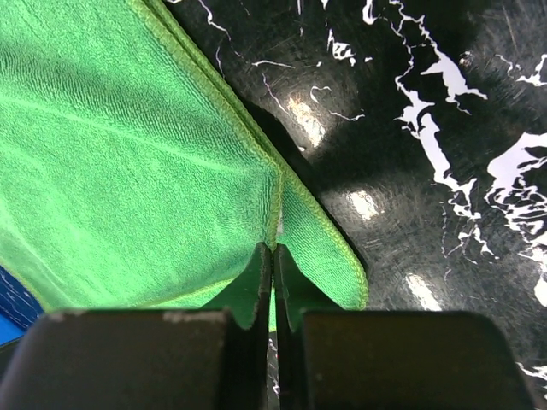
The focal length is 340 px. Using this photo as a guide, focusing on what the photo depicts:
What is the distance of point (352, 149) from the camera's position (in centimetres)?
13.8

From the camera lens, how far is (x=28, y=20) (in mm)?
151

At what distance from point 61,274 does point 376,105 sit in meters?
0.283

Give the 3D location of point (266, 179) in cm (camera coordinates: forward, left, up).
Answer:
(15.5, 0.5, 1.3)

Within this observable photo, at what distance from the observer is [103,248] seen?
9.30 inches

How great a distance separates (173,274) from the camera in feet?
0.735

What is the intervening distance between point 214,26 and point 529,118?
0.118 m

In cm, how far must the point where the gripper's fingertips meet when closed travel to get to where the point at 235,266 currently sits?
5.4

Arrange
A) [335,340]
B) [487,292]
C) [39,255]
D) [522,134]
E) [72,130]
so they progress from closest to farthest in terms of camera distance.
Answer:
[335,340], [522,134], [487,292], [72,130], [39,255]

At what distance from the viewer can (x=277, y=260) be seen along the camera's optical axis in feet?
0.403

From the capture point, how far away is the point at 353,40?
0.115 meters

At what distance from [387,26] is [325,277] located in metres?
0.120

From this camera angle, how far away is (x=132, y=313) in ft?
0.113

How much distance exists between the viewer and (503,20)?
0.324ft

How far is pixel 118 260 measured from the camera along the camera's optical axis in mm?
238

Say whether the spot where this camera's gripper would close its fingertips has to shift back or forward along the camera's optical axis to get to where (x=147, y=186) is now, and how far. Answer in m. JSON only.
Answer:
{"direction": "forward", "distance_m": 0.036}

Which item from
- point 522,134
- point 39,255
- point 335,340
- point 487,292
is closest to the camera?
point 335,340

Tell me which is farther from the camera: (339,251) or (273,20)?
(339,251)

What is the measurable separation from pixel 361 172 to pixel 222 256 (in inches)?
3.78

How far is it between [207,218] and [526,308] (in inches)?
6.36

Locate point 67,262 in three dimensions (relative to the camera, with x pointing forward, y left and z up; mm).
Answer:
(265, 168, -43)

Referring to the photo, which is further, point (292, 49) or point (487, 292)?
point (487, 292)

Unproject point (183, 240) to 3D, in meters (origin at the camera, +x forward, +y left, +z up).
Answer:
(0.200, 0.056, -0.019)

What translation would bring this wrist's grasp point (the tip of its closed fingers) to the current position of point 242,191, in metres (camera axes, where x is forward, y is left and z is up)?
(0.015, 0.015, 0.028)

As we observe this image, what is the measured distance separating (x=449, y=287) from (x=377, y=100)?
98 millimetres

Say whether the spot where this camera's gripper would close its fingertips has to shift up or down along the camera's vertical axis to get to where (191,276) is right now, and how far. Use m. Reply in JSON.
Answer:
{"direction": "down", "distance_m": 0.025}

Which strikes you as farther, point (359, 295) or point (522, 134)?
point (359, 295)
